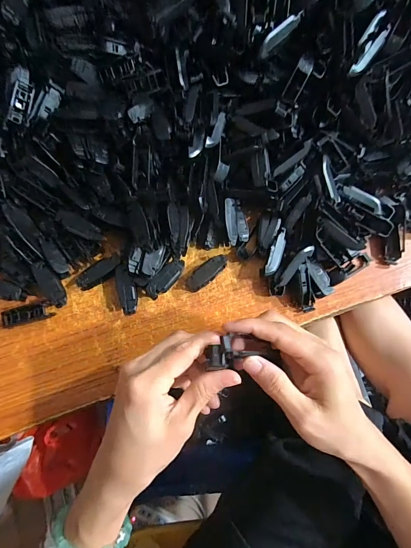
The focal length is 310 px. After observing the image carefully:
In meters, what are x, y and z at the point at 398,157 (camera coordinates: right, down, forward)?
(0.209, -0.127, 0.336)

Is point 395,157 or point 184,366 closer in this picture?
point 184,366

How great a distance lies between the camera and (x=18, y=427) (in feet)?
0.93

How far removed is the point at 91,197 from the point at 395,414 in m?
0.41

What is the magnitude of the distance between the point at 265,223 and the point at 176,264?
0.11 metres

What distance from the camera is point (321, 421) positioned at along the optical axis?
8.23 inches

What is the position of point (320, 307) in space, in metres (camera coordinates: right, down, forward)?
(0.120, 0.034, 0.323)

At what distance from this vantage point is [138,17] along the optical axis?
28.5 centimetres

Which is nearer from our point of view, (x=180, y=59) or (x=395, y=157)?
(x=180, y=59)

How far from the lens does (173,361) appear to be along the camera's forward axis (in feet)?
0.70

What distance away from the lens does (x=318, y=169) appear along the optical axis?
0.32 m

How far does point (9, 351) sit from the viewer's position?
300 mm

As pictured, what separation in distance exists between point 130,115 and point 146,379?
24.4 cm

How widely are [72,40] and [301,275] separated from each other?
12.12 inches

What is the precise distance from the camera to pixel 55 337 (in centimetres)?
30.6

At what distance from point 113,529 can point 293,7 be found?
1.478 ft

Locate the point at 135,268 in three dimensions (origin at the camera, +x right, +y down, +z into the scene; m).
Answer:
(-0.067, -0.006, 0.297)

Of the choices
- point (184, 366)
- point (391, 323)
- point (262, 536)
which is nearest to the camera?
point (184, 366)

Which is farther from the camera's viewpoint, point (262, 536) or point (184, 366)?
point (262, 536)

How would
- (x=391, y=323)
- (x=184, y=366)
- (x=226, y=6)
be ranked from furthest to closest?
1. (x=391, y=323)
2. (x=226, y=6)
3. (x=184, y=366)

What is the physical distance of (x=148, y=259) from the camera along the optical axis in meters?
0.30

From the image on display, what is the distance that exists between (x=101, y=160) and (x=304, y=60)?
0.686 feet

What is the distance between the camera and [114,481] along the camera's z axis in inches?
8.13
